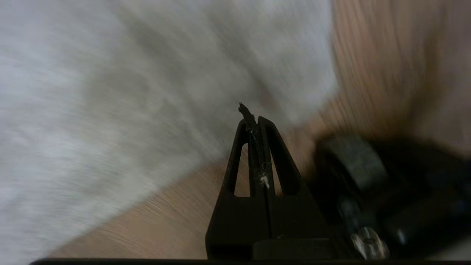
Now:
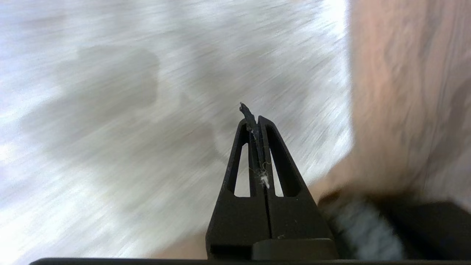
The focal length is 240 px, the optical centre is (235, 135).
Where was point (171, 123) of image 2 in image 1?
[197, 52]
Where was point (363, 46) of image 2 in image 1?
out of view
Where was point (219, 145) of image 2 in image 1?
[234, 74]
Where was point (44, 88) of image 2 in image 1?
[111, 19]
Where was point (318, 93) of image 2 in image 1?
[310, 31]
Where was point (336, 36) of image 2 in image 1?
out of view
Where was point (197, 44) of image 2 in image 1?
out of view
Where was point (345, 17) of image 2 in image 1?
out of view
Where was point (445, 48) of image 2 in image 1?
out of view
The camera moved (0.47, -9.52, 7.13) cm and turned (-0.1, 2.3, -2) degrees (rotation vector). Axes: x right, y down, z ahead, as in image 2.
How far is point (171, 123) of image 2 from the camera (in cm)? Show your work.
Match in image 1: (197, 52)
Lens distortion: small
Corrected for the turn = (197, 52) rotated by (0.1, -2.3, 2) degrees = (190, 49)
Shift in y = 49 - 123 = -74 px
Pixels from centre = 49 - 135 = -86 px
Depth = (focal length * move down - pixels from centre * move ahead) / shift = (240 * (-9.52) - (-86) * 7.13) / (-74) = (-2284.8 - (-613.18)) / (-74) = -1671.62 / (-74) = 22.6 cm
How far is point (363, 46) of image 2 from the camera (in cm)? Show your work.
Match in image 1: out of view, so can't triangulate
Estimated depth: about 25.7 cm
